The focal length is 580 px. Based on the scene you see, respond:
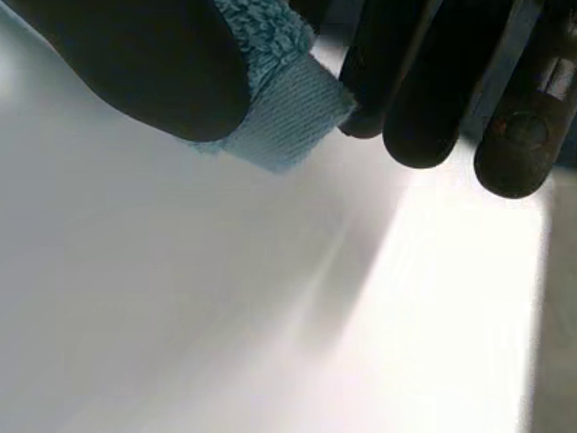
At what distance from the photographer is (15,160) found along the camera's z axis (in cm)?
14.0

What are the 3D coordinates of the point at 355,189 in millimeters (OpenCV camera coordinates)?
(25, -10, 211)

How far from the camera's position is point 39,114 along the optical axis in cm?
14.8

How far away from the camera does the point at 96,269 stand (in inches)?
5.82

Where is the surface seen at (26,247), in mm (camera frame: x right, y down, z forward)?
(-60, 7, 137)

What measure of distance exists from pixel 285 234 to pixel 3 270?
0.081 meters

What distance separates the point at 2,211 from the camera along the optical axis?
0.135m

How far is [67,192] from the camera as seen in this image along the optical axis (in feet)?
0.484

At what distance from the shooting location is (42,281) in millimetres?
140

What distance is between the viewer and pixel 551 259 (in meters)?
0.816

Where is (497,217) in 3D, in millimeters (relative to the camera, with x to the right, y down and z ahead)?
(100, 0, 267)

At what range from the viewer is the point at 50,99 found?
15.2 centimetres

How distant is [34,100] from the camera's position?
0.488ft

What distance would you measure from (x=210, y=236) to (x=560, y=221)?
72.3cm
